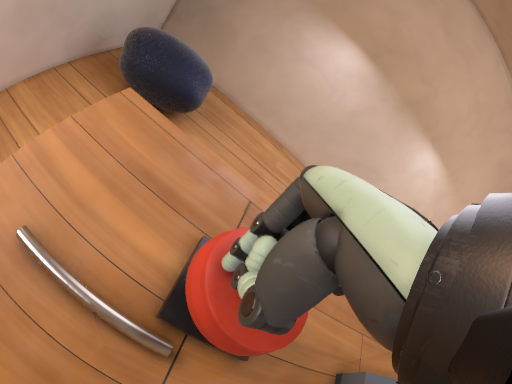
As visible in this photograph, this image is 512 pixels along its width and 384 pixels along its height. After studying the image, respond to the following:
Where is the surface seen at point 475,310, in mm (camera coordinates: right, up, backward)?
(36, -19, -21)

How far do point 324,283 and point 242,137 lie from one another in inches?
71.16

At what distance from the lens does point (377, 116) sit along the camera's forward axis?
1.72 metres

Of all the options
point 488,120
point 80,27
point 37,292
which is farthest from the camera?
point 488,120

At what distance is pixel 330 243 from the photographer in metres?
0.07

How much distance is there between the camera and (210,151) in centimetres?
148.6

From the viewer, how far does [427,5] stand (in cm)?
97.1

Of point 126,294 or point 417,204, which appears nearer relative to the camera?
point 126,294

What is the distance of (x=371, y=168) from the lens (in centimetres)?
203.0

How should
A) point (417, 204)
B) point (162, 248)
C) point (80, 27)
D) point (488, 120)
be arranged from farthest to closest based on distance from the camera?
1. point (417, 204)
2. point (488, 120)
3. point (80, 27)
4. point (162, 248)

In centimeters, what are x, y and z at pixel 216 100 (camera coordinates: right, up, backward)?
(-34.9, 80.7, -187.4)

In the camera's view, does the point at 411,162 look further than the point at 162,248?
Yes

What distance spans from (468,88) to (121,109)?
2399 mm

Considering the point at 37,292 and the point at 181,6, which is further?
the point at 181,6

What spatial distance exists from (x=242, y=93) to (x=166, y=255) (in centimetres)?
199.3

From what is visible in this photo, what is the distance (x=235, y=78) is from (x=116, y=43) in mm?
1130

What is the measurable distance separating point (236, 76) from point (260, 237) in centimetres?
205.5

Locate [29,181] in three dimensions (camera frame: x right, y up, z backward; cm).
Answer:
(-24.1, 1.1, -15.6)

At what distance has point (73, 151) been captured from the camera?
207 mm

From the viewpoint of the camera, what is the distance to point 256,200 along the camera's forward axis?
0.37 m

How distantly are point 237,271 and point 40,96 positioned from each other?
5.039 feet

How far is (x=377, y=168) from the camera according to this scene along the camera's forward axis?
200.8 cm

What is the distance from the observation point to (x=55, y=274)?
13.2 cm
